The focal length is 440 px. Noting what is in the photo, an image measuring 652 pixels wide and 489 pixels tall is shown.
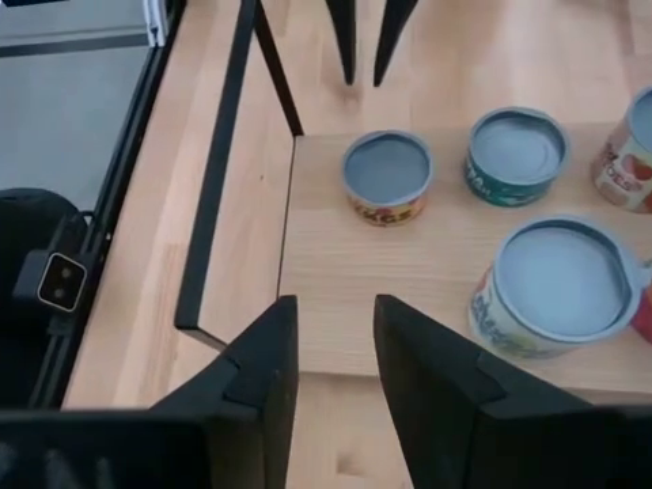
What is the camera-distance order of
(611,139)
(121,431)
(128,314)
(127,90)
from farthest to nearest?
(127,90), (128,314), (611,139), (121,431)

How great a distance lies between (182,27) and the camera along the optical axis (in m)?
0.544

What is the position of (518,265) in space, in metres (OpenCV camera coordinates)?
(0.096, 0.011, 0.227)

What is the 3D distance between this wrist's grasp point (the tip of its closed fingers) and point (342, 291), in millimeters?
209

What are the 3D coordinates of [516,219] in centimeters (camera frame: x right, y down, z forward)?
(13.6, -1.8, 32.4)

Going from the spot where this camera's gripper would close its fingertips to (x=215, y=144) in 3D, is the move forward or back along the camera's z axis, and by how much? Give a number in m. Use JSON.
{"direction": "forward", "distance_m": 0.109}

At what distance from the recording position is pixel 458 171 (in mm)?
347

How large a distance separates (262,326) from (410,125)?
14.94 inches

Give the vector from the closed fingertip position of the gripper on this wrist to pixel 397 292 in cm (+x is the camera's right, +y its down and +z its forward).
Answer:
(4.5, 1.5, 20.3)

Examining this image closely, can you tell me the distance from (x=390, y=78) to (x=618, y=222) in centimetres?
25.1

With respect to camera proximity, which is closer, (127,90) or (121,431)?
(121,431)

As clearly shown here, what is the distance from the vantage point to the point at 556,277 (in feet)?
0.734

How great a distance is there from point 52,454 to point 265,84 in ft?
0.913

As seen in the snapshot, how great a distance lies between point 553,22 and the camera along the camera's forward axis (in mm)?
457

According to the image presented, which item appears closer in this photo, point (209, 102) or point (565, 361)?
point (565, 361)

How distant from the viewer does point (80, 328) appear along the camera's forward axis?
38.4cm

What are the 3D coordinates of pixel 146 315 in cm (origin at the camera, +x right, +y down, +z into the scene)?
(-15.9, 6.3, 37.9)

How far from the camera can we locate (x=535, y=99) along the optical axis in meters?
0.421

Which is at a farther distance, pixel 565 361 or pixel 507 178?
pixel 507 178

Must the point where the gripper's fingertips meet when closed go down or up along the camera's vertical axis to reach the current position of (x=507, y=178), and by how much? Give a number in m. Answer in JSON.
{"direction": "up", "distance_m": 0.063}

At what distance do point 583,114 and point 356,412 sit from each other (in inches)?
12.89

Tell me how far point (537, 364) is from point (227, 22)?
19.60 inches

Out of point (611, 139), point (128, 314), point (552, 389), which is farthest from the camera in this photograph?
point (128, 314)

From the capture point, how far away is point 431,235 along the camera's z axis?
0.328 metres

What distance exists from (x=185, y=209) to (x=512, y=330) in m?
0.313

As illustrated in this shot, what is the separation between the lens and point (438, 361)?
0.072 meters

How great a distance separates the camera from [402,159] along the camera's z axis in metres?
0.320
